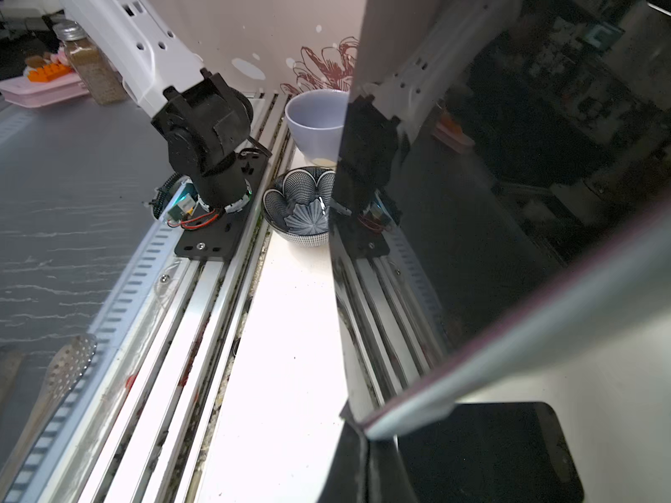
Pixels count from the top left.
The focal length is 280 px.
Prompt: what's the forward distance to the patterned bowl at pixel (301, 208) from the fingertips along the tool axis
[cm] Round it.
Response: Something like 31 cm.

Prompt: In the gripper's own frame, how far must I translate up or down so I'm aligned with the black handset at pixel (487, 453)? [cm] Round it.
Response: It's 17 cm down in the gripper's frame.

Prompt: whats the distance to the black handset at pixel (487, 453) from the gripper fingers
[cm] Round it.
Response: 21 cm from the fingertips.

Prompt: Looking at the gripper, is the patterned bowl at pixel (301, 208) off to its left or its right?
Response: Hmm, left.

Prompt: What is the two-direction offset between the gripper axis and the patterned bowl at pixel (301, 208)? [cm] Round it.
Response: It's 8 cm left and 4 cm down.

